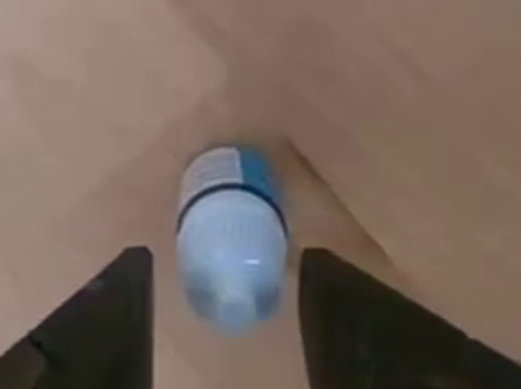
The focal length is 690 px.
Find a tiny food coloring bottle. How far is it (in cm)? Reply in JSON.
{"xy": [228, 228], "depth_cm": 10.3}
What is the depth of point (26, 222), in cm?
14.0
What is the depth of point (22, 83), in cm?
13.1
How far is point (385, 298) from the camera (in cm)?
8.1
